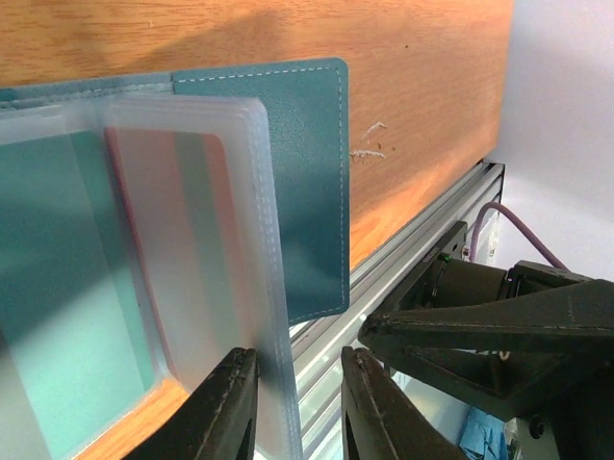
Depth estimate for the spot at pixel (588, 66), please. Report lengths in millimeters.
492mm
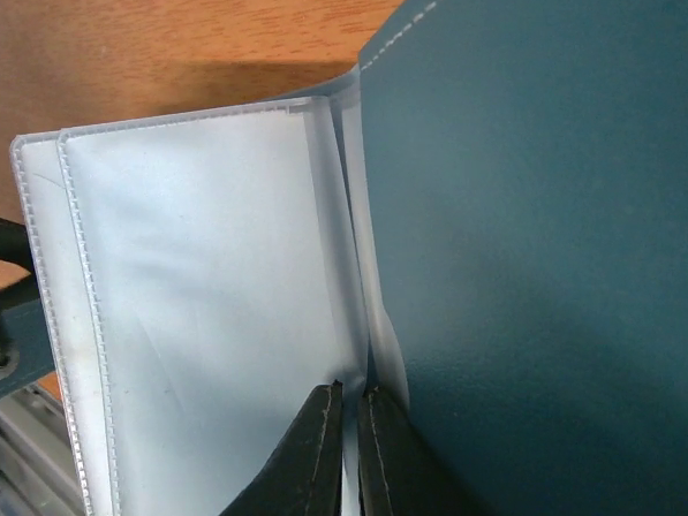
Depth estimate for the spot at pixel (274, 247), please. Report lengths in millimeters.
100mm
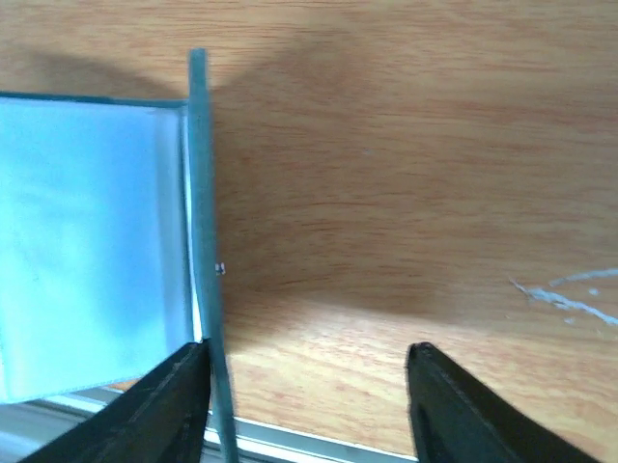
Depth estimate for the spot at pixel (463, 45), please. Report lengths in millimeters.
120mm
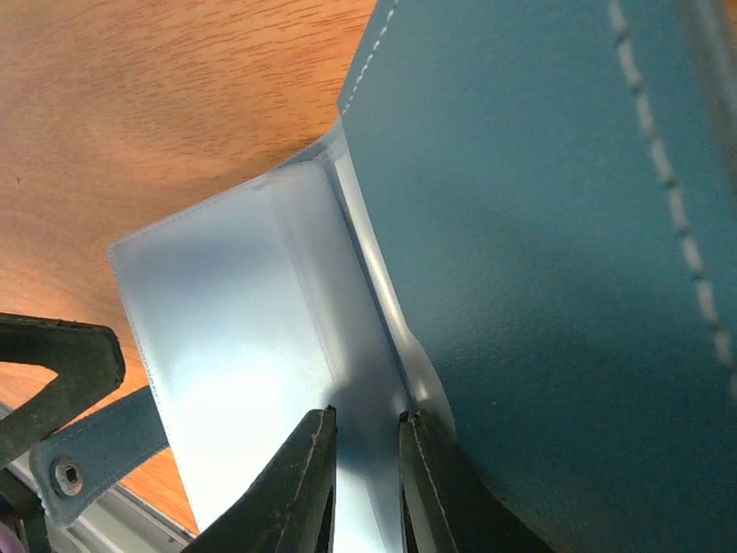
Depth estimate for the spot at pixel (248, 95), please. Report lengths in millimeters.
107mm
